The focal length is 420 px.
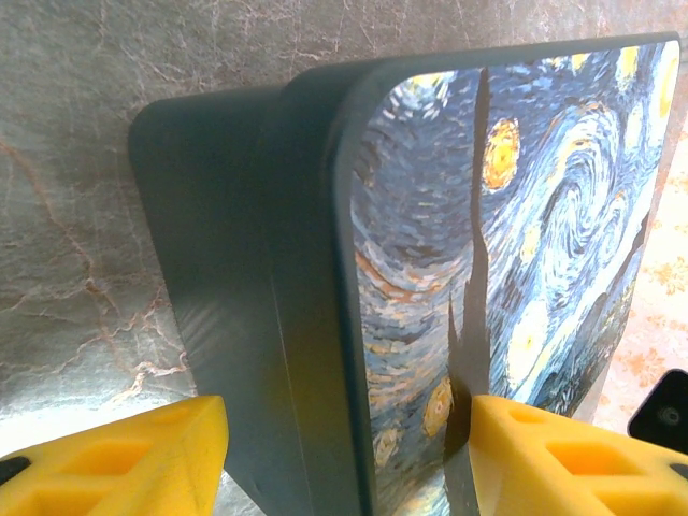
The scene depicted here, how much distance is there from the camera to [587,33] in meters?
0.28

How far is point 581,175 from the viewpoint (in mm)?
105

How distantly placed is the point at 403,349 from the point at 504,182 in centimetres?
3.6

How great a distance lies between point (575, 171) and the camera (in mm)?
101

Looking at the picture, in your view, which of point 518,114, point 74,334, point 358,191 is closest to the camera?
point 358,191

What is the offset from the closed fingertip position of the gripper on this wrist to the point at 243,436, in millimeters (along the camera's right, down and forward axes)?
(-24, 8, 8)

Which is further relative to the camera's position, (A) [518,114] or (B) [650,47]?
(B) [650,47]

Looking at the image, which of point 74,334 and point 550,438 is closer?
point 550,438

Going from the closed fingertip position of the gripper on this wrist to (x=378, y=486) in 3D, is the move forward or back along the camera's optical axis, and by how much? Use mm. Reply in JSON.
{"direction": "back", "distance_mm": 23}

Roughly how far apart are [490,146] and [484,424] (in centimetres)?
5.3

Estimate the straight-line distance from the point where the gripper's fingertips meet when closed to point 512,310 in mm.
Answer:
44

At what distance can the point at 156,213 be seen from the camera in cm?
9.9

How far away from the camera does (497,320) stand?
90 mm

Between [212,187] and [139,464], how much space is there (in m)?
0.04

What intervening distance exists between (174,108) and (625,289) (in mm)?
182

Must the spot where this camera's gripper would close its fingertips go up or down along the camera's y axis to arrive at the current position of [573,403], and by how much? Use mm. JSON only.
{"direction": "down", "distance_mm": 20}

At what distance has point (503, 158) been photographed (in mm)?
75

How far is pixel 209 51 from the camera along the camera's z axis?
0.11 meters

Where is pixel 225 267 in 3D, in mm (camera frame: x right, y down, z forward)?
(-21, 2, 79)

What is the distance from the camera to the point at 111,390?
0.11m

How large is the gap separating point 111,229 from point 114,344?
1.18 inches

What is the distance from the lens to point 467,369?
0.09 m

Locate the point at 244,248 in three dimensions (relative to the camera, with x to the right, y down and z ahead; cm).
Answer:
(-1.6, -0.2, 7.0)

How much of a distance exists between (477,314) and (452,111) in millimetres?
40

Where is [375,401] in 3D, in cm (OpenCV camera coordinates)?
(0.6, 2.2, 6.4)

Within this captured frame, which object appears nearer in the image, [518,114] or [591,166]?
[518,114]

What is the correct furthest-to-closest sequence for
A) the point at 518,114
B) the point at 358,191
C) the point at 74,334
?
the point at 74,334, the point at 518,114, the point at 358,191
